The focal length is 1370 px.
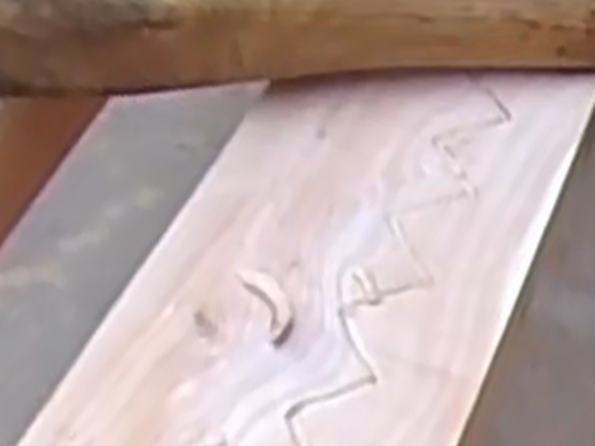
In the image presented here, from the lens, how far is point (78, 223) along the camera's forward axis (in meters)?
1.246

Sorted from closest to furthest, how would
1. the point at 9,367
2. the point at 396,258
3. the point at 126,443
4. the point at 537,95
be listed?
the point at 126,443 < the point at 396,258 < the point at 537,95 < the point at 9,367

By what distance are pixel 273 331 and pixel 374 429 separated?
4.1cm

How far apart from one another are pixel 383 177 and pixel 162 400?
0.114m

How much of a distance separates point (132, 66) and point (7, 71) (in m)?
0.038

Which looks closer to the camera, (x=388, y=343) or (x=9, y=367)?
(x=388, y=343)

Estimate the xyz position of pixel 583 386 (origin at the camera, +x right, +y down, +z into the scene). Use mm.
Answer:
(247, 142, 1177)

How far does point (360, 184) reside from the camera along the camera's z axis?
0.441m

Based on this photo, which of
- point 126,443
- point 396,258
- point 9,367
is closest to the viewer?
point 126,443

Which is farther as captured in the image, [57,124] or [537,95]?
[537,95]

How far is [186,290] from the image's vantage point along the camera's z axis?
1.310ft

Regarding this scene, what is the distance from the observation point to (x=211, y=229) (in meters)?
0.423

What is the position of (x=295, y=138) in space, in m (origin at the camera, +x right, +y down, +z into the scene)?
(-0.001, -0.028, 0.456)

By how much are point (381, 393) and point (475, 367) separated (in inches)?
1.13

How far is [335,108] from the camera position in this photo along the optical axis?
467 millimetres

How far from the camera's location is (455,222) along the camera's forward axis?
434mm

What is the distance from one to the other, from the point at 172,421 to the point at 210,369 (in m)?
0.020

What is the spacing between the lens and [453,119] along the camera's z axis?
18.54 inches

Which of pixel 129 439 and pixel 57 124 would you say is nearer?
pixel 129 439

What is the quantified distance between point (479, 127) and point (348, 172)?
55 millimetres

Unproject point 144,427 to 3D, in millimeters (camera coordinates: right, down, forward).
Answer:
(-40, 54, 363)

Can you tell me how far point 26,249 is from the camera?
120.7 cm

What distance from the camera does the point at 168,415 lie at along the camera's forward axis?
365 millimetres
